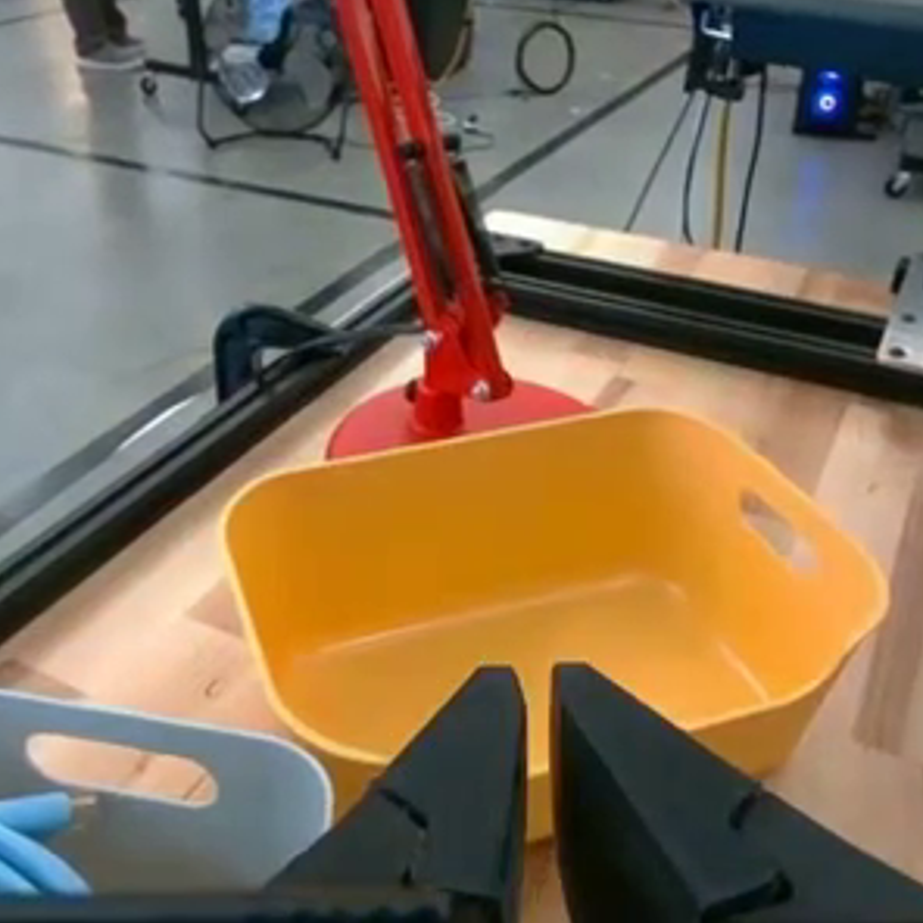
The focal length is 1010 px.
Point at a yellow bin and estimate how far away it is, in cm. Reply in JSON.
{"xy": [687, 519], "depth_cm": 43.2}
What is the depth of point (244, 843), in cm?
28.5
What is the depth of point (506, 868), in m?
0.068
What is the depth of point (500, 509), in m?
0.421
